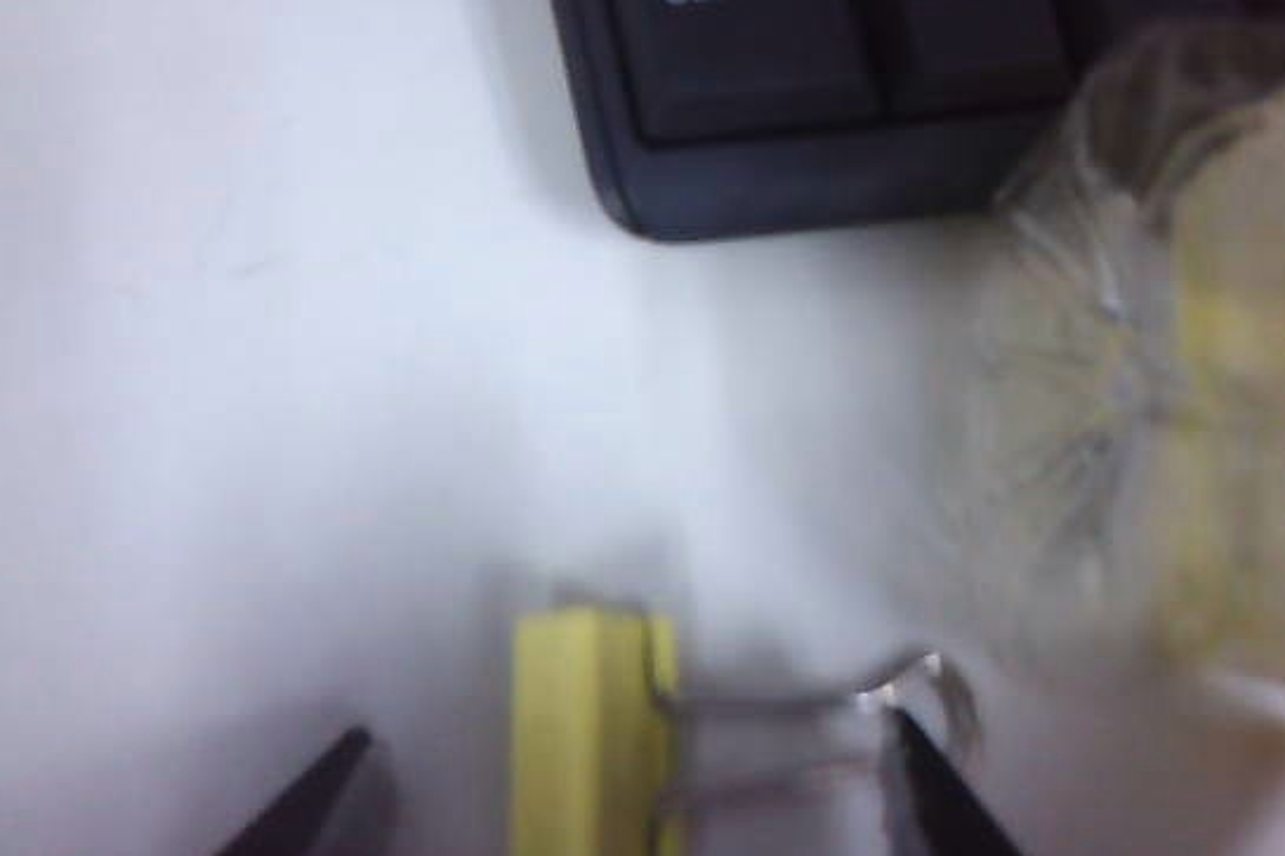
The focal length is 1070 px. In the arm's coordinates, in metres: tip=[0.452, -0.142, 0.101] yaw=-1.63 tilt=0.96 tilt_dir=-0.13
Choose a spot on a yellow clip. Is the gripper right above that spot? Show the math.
Yellow clip: at (592, 736)
Going straight down, the gripper lands at: (629, 755)
Offset right in the image ≈ -0.003 m
Offset up in the image ≈ 0.001 m
Image right, in the arm's axes = (cos(yaw), sin(yaw)) = (cos(-1.63), sin(-1.63)) = (-0.059, -0.998)
Image up, in the arm's axes = (-sin(yaw), cos(yaw)) = (0.998, -0.059)
Move = offset right × image right + offset up × image up = -0.003 × (-0.059, -0.998) + 0.001 × (0.998, -0.059) = (0.001, 0.003) m
Goal = tip + move = (0.452, -0.142) + (0.001, 0.003) = (0.453, -0.139) m
Length of the move = √(0.001² + 0.003²) = 0.003 m
Lined up (within 0.02 m)? 0.003 < 0.02, so yes
